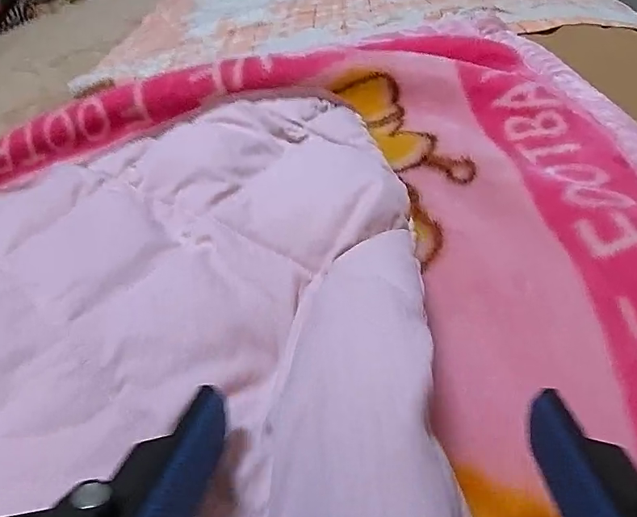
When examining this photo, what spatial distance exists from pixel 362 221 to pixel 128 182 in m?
0.113

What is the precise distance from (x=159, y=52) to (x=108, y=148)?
0.279 m

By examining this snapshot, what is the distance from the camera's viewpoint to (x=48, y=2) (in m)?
1.727

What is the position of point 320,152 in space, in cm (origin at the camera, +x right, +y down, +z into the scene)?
(0.0, -4.5, 20.6)

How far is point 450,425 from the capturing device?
0.187m

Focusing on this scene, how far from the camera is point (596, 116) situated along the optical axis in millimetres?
313

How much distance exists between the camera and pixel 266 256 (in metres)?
0.165

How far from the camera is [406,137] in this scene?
33.5 cm

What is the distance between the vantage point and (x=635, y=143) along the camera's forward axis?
28.8 centimetres

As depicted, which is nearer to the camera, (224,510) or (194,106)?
(224,510)

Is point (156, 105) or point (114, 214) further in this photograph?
point (156, 105)

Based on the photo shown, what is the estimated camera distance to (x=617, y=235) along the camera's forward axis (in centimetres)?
23.5

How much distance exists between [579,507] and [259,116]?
0.210 m

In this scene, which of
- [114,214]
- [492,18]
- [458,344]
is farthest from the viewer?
[492,18]

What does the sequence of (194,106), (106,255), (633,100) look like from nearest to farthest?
(106,255)
(633,100)
(194,106)

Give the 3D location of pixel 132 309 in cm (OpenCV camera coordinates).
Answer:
(-5.9, 1.6, 15.0)

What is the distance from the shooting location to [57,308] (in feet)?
0.503

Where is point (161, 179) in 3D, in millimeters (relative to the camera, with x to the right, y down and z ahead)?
(-69, -34, 208)

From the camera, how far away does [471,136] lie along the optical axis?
0.320m

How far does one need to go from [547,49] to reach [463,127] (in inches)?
7.99

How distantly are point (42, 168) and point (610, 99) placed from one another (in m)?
0.527

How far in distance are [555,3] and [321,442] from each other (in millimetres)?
653

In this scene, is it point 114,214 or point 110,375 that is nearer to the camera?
point 110,375
